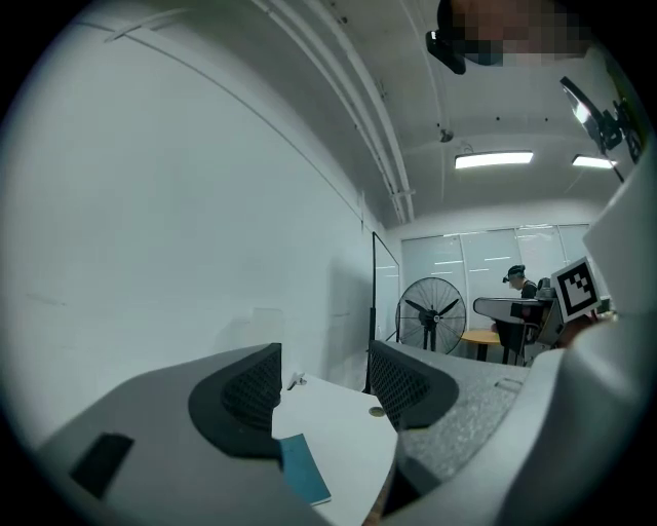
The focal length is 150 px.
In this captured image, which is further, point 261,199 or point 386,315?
point 386,315

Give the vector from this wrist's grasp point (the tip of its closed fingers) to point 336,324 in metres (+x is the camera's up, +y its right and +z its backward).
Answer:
(-0.431, 0.052, -1.092)

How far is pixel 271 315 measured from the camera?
1.818ft

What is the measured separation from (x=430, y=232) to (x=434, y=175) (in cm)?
118.9

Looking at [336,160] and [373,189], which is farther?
[373,189]

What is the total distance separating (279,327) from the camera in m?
0.560

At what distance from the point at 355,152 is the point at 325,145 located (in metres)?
1.079

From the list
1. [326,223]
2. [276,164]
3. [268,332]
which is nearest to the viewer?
[268,332]

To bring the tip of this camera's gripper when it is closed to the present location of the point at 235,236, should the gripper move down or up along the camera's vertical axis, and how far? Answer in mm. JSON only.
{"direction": "up", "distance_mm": 171}

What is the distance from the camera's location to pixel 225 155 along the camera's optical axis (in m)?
0.549

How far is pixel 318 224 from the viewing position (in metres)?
1.140

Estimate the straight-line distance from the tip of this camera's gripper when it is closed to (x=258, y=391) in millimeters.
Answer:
66

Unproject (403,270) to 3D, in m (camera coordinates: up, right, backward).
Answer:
(-0.130, 1.498, -2.909)

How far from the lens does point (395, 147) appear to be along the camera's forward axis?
4.662 feet

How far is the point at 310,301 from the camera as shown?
972 mm

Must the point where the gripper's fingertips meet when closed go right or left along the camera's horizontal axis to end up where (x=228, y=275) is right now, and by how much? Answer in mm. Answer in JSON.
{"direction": "left", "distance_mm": 412}

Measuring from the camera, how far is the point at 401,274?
290.8 centimetres

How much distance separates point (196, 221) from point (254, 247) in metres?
0.270

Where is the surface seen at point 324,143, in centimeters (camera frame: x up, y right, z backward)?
(126.8, -4.1, -138.0)

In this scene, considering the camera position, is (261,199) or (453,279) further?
(453,279)

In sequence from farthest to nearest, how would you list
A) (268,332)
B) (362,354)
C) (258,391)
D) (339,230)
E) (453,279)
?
(453,279) → (362,354) → (339,230) → (268,332) → (258,391)

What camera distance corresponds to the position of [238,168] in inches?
24.14

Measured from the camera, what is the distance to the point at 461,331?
120.4cm

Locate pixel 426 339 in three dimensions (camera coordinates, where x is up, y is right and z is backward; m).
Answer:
(-0.771, 0.998, -1.339)

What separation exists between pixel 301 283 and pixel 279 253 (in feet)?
0.751

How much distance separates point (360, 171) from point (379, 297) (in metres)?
2.064

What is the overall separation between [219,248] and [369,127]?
1688 millimetres
